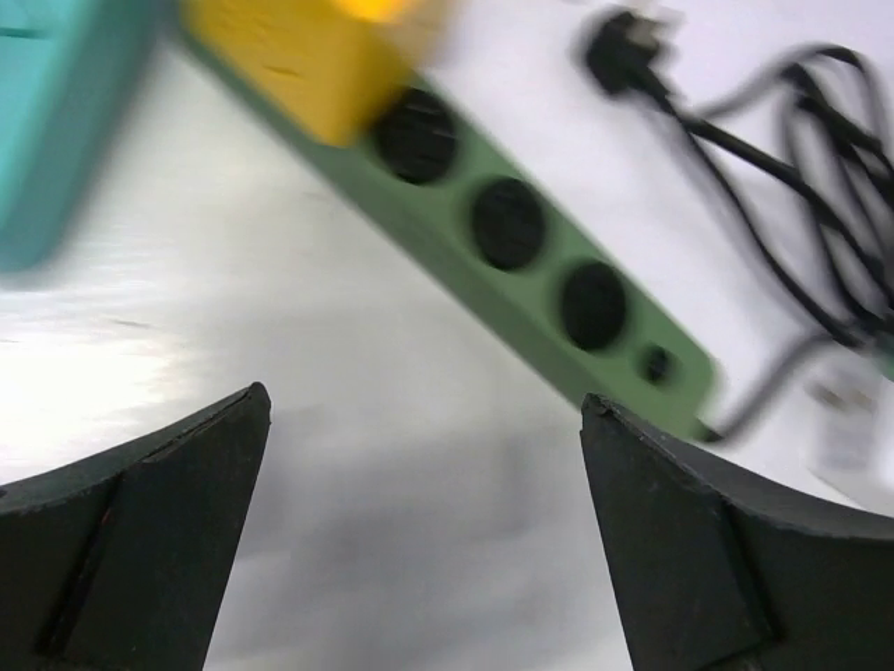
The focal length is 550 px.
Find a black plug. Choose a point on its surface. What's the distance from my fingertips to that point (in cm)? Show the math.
Where the fingertips would meet: at (423, 404), depth ≈ 14.9 cm
Black plug: at (622, 48), depth ≈ 24.9 cm
Ahead = object depth - fingertip depth = 24.9 - 14.9 = 10.0 cm
Right of the fingertips ≈ 8.7 cm
Down from the fingertips ≈ -15.1 cm
Straight-line distance = sqrt(ahead^2 + right^2 + down^2) = sqrt(10.0^2 + 8.7^2 + (-15.1)^2) = 20.1 cm
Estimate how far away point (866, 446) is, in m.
0.255
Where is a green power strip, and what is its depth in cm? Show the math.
Pixel: (449, 199)
Edge pixels: (416, 259), (508, 160)
Span in pixels = sqrt((508 - 416)^2 + (259 - 160)^2) = 135 px
True span ≈ 5.1 cm
Distance from the camera = focal length * true span / span in pixels = 550 * 5.1 / 135 = 20.8 cm
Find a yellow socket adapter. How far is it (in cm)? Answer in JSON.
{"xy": [333, 62], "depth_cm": 14.2}
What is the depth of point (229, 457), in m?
0.124
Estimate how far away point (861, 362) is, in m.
0.302
